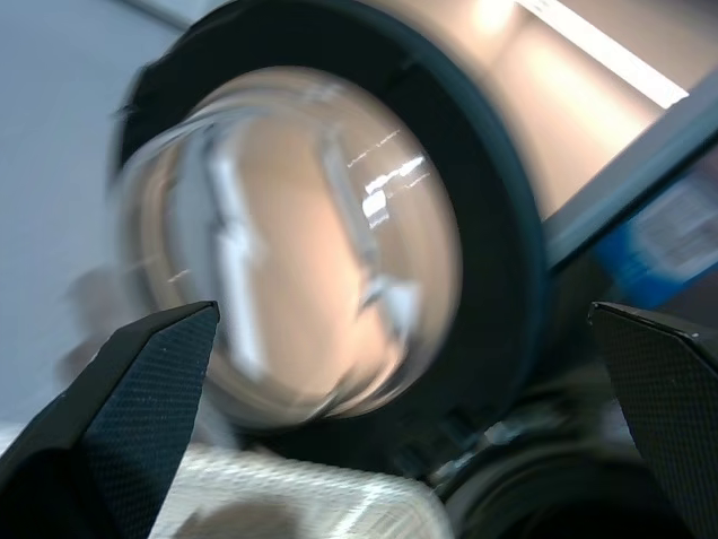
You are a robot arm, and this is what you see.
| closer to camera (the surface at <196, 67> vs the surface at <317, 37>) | The surface at <317, 37> |
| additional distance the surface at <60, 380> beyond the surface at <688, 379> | 0.471 m |
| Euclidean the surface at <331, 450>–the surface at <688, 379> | 0.361 m |
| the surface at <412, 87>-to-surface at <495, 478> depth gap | 0.096 m |
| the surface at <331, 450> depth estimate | 0.400 m |
